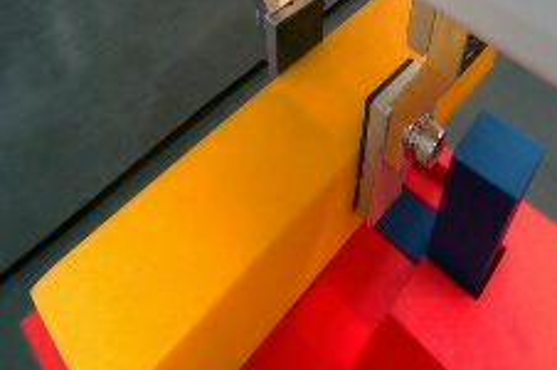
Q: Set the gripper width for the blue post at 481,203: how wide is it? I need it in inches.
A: About 1.2 in across.
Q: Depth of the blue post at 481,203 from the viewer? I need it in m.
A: Estimated at 0.166 m.
